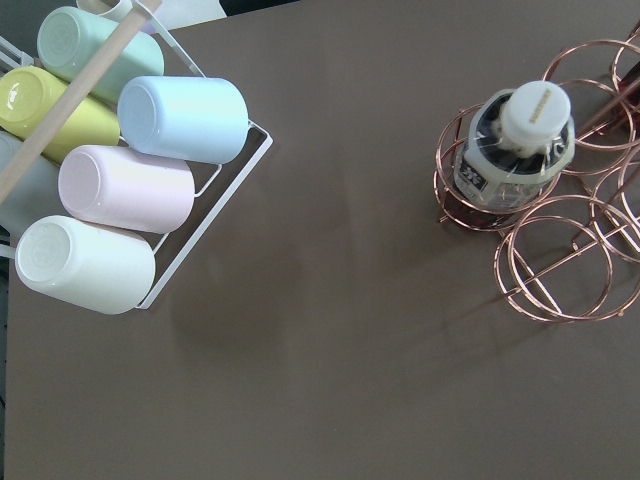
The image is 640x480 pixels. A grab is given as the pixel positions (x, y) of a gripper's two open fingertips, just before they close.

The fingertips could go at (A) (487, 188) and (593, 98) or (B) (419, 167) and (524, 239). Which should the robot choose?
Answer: A

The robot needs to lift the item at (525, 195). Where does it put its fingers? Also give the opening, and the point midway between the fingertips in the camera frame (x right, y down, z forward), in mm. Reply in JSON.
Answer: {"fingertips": [[463, 144], [571, 91]], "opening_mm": 66, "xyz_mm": [113, -71, 266]}

